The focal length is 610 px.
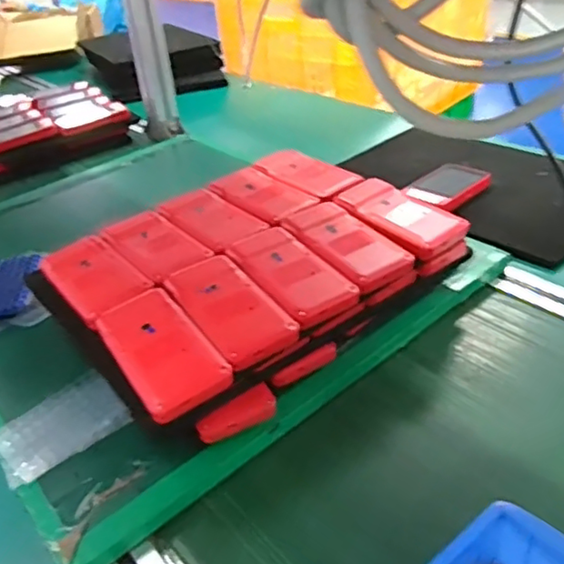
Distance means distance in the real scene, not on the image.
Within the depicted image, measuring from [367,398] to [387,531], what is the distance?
0.115 m

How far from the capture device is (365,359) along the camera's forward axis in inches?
21.70

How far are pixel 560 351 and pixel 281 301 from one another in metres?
0.287

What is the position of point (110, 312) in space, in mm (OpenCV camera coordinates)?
(-139, 25, 489)

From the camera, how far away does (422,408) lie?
0.522m

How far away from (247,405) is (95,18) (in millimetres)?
1702

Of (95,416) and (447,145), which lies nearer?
(95,416)

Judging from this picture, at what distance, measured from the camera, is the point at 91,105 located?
113.5cm

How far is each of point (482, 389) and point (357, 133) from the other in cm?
78.4

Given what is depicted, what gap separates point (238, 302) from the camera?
1.586 feet

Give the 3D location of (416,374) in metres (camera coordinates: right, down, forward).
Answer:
(0.119, 0.082, 0.547)

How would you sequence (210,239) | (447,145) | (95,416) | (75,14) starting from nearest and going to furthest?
(95,416)
(210,239)
(447,145)
(75,14)

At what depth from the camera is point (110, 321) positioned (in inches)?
18.90

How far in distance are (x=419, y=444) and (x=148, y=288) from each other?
0.255 metres

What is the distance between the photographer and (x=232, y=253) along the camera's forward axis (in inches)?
21.32

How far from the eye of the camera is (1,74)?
1645 mm

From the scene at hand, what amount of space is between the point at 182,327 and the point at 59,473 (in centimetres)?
14.3

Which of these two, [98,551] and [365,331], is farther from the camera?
[365,331]

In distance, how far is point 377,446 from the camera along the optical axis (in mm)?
497

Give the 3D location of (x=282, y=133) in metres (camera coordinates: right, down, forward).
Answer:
(0.001, -0.307, 1.245)

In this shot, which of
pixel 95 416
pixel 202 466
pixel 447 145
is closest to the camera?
pixel 202 466

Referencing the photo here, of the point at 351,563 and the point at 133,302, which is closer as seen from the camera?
the point at 351,563

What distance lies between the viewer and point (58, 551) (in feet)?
1.342
